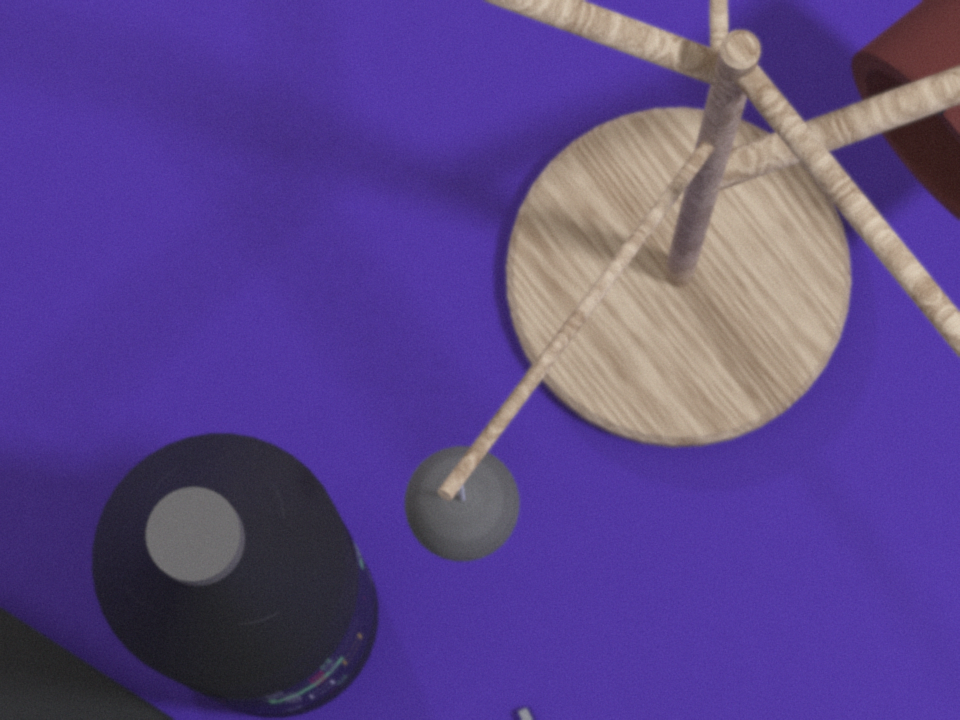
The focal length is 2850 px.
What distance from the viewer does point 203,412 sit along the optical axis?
1229mm

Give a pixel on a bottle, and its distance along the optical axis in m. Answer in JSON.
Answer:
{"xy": [235, 576], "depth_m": 0.929}

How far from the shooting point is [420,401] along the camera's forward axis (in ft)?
4.030

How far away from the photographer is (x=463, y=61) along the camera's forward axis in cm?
125.4

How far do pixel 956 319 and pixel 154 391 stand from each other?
45.8 centimetres

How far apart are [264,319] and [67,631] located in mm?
158

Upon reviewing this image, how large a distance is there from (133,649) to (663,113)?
1.261 feet

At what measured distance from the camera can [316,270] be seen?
48.77 inches

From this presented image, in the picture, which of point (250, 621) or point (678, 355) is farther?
point (678, 355)

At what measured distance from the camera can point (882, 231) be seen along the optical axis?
2.886ft

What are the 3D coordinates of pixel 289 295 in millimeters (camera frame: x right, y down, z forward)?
(-83, -28, 1237)

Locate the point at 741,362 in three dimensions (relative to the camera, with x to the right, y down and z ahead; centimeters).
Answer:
(11.1, 0.1, 121.5)

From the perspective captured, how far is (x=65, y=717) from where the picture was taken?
47.07 inches

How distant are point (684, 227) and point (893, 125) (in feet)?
0.342

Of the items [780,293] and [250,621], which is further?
[780,293]

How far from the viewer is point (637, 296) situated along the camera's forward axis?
1.221 meters

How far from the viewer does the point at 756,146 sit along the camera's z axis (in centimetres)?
104.2
